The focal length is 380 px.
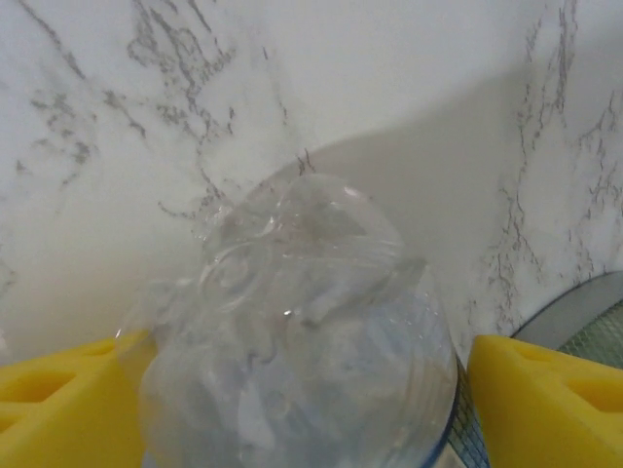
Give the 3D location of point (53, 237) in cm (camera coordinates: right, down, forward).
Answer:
(-5.6, 0.1, 8.2)

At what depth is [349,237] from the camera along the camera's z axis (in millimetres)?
102

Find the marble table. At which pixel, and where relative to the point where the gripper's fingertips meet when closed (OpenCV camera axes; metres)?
(409, 88), offset (0.027, -0.070, 0.011)

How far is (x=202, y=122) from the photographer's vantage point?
0.284 ft

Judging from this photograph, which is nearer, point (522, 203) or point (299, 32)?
point (299, 32)

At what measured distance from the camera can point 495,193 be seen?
0.14 m

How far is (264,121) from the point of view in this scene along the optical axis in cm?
9.2

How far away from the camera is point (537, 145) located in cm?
13.8

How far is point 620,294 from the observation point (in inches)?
7.03

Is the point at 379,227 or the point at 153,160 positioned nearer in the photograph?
the point at 153,160

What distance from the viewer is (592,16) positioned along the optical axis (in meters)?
0.13

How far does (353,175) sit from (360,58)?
1.21 inches

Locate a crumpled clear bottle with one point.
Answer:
(303, 332)

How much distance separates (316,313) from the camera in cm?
8.0

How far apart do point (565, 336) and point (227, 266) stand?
15.7cm

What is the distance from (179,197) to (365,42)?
60mm

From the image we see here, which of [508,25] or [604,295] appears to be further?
[604,295]

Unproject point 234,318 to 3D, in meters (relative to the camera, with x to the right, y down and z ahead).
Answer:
(-0.016, 0.018, 0.081)

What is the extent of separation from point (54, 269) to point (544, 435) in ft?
0.34
